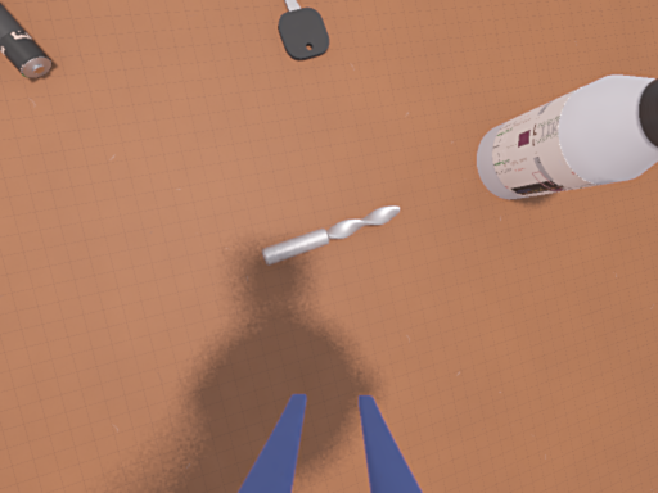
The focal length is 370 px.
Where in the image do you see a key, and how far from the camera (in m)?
(302, 32), 0.203 m

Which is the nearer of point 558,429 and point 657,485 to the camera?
point 558,429

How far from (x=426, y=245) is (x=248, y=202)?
0.109m

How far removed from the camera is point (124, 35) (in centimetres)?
18.4

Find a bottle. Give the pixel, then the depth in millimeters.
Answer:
(575, 140), 166 millimeters

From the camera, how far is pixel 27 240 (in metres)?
0.175

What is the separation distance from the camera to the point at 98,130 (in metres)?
0.182

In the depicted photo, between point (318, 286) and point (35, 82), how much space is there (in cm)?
17.1

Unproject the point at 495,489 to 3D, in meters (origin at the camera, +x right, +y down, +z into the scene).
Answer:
(0.108, 0.157, 0.238)

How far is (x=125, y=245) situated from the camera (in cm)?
18.5

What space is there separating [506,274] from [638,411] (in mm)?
151

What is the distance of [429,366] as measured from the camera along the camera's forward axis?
0.226m

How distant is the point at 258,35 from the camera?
0.200 m

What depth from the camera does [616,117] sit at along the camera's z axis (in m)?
0.154

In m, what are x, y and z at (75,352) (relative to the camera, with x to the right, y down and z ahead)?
(-0.124, 0.052, 0.180)

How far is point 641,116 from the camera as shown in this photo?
5.77 inches

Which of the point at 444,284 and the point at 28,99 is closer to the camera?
the point at 28,99

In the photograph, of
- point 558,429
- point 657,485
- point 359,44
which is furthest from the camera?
point 657,485

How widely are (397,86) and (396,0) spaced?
51 mm
